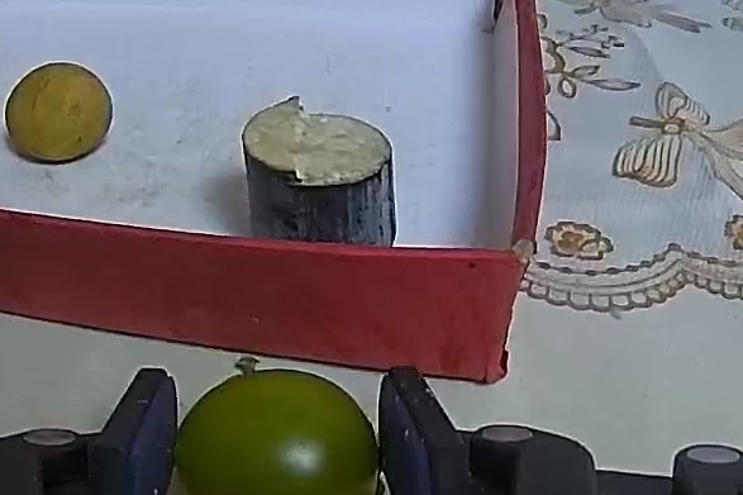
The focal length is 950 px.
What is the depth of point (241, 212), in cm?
25.4
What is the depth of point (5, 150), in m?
0.28
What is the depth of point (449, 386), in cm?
19.9
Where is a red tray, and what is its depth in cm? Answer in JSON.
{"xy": [157, 288], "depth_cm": 19.9}
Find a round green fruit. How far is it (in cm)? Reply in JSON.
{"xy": [277, 461], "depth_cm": 13.2}
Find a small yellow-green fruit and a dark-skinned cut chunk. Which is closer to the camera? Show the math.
Small yellow-green fruit: at (56, 113), depth ≈ 26.2 cm
Dark-skinned cut chunk: at (319, 176), depth ≈ 21.2 cm
Depths: 21.2 < 26.2
Closer: dark-skinned cut chunk
